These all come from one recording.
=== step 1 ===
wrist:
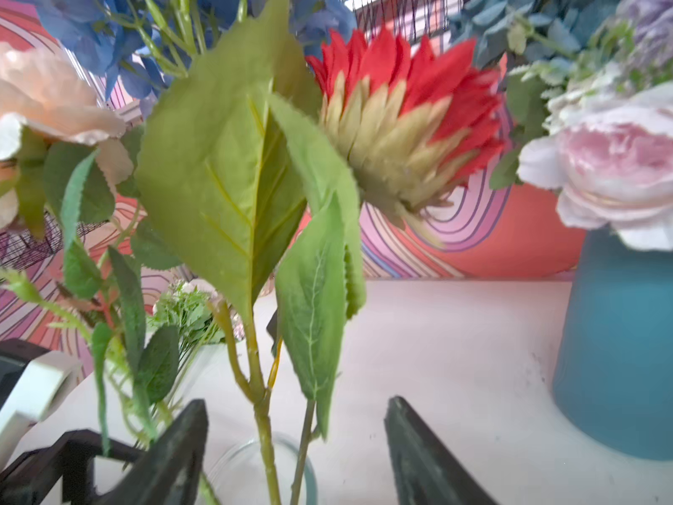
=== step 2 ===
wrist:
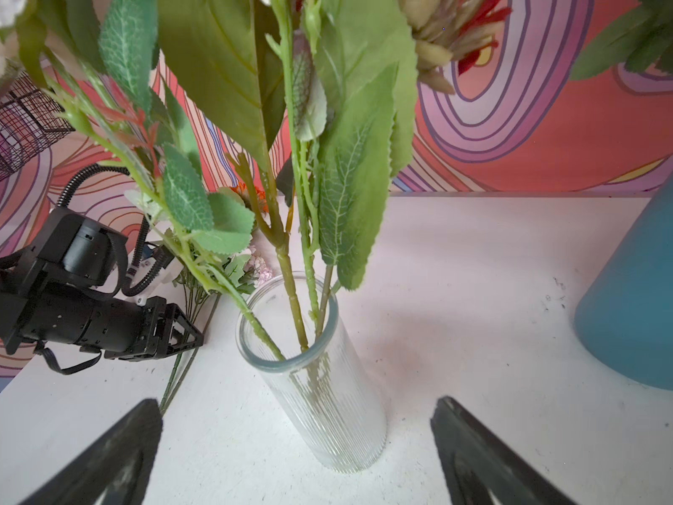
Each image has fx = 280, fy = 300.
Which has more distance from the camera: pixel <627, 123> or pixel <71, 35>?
pixel <627, 123>
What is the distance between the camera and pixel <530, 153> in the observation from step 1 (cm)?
17.8
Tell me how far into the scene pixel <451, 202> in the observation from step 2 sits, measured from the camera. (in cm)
51.0
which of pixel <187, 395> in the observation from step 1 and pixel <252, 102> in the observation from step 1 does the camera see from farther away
pixel <187, 395> in the observation from step 1
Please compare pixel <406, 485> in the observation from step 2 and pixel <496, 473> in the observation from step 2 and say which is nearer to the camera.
pixel <496, 473> in the observation from step 2
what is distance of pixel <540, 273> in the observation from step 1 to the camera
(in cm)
54.1
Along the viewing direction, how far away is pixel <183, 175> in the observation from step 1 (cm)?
11.1
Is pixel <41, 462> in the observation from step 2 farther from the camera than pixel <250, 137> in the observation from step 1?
yes
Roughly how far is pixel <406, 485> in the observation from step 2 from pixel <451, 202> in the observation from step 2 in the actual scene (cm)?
38.8
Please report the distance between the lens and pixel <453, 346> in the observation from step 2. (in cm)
34.7
